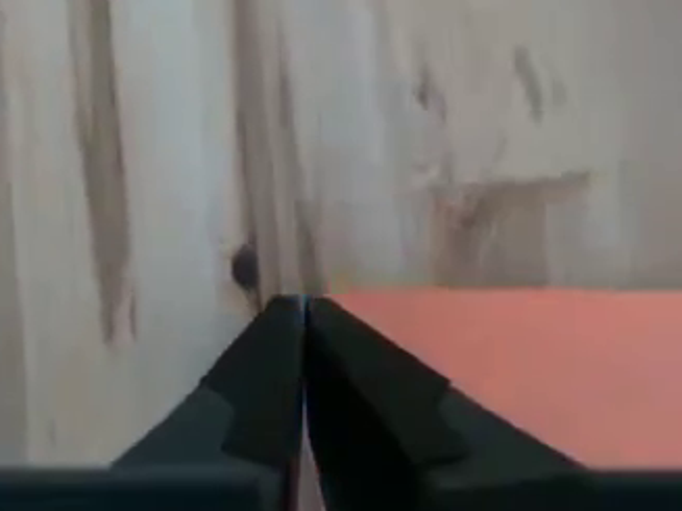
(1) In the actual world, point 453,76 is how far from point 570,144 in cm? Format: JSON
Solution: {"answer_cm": 2.9}
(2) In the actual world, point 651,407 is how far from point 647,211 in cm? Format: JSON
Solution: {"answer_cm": 4.1}
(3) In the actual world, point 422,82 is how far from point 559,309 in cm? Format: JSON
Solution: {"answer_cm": 5.6}
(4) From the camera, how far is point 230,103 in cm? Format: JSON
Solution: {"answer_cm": 14.7}
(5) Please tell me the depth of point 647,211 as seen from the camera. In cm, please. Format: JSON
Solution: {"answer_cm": 15.4}
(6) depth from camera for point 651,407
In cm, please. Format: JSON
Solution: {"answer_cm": 14.8}
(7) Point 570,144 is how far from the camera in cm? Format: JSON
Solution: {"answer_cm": 15.3}
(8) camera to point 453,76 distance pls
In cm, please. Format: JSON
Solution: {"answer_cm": 15.2}
